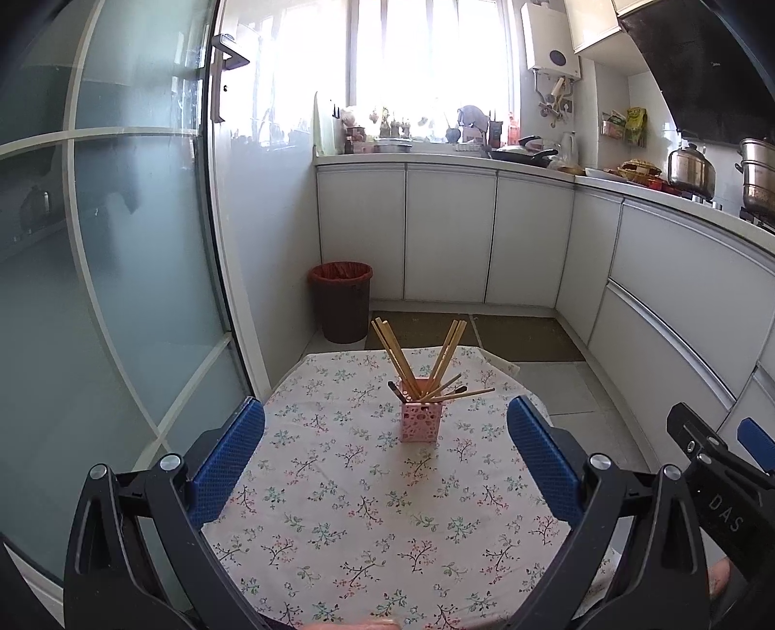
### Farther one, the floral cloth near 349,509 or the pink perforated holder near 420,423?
The pink perforated holder

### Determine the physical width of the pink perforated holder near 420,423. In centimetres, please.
Around 7.0 cm

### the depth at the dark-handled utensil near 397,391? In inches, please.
Around 19.8 in

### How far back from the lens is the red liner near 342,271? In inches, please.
Around 53.3 in

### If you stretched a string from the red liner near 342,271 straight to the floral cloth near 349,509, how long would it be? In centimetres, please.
Around 109.5 cm

